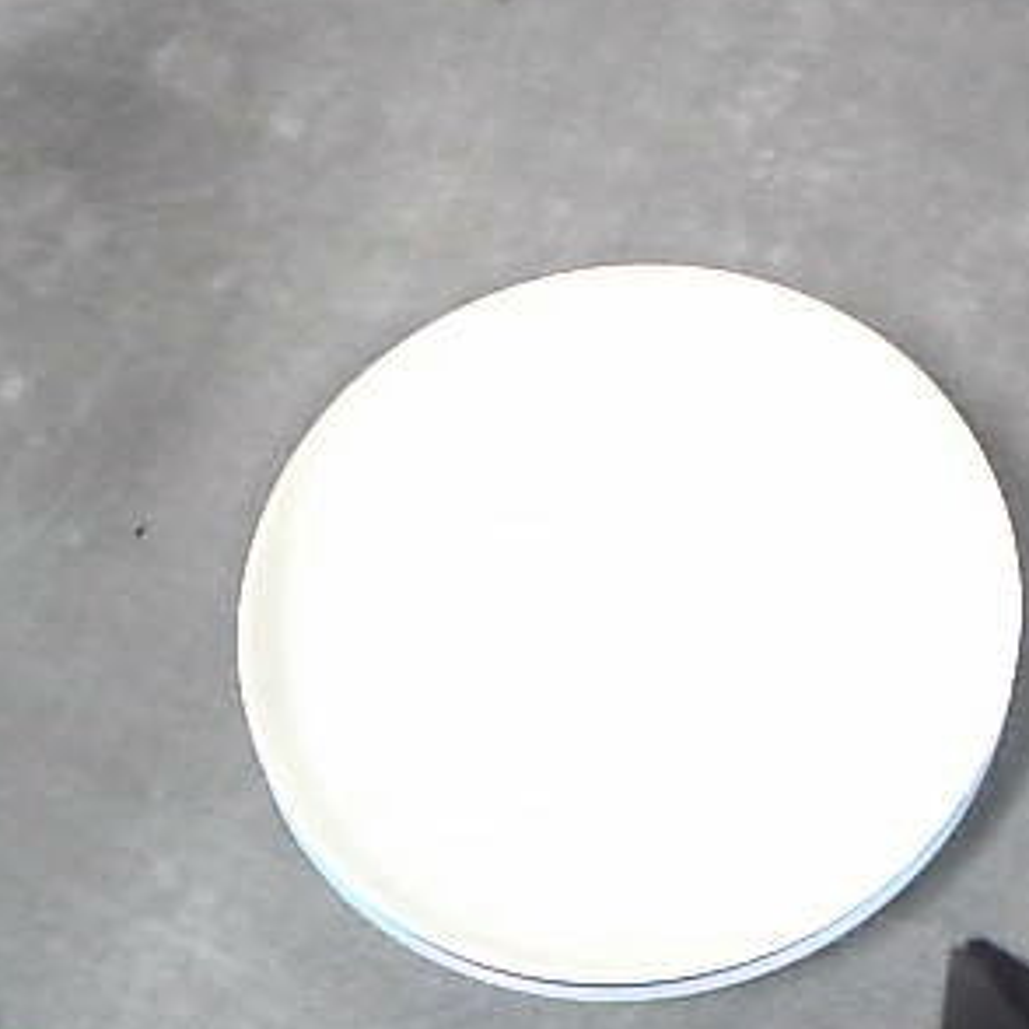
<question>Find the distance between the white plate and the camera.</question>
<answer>0.435 m.</answer>
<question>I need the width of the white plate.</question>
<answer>0.206 m.</answer>
